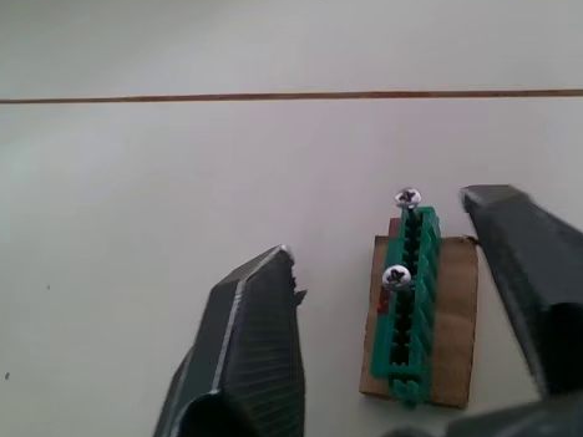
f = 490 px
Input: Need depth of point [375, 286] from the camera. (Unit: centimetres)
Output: Roughly 11.9 cm
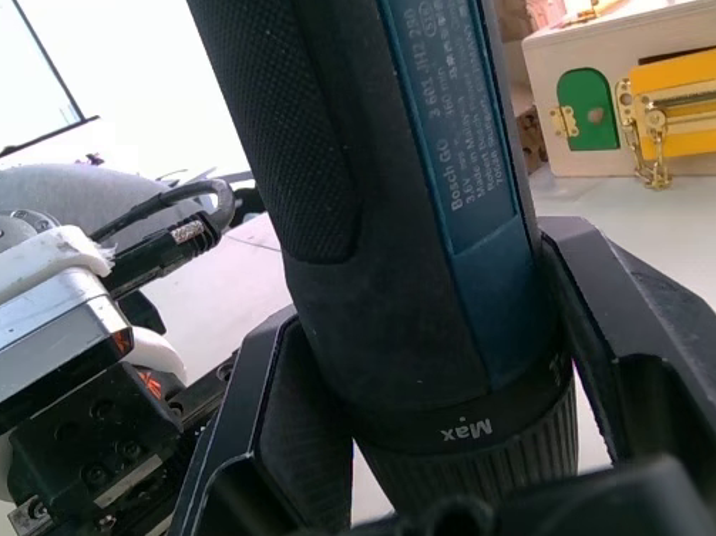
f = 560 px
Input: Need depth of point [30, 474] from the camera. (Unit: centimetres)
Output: Roughly 14.3 cm
